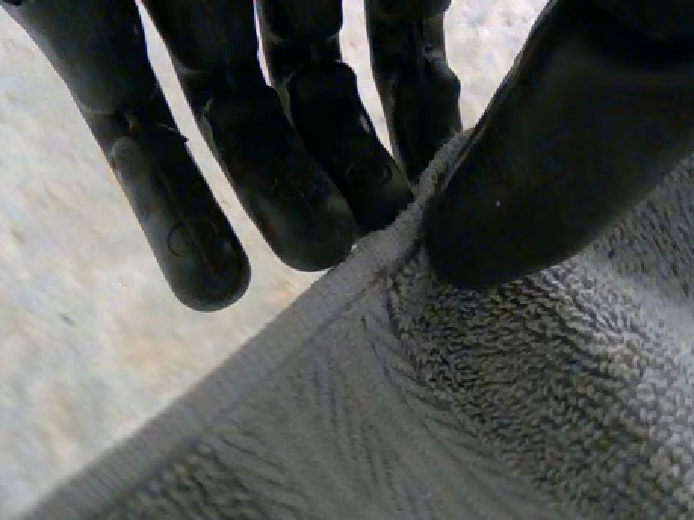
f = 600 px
(1) So is the spot at (99, 300) further from the camera than 1.1 metres, would you say? Reply YES or NO.
Solution: NO
(2) How far is the spot at (127, 260) from me, looking through this camera?
Solution: 0.598 metres
(3) Need depth of the spot at (244, 327) from the camera.
Solution: 0.601 metres
(4) How much distance separates the camera from the spot at (44, 345)?
Solution: 0.569 metres
(5) Say the depth of the spot at (32, 79).
Solution: 0.613 metres
(6) From where this photo was taken, how far away is the spot at (6, 64)?
Solution: 0.611 metres
(7) What depth does the camera see the spot at (56, 215) at?
Solution: 0.595 metres
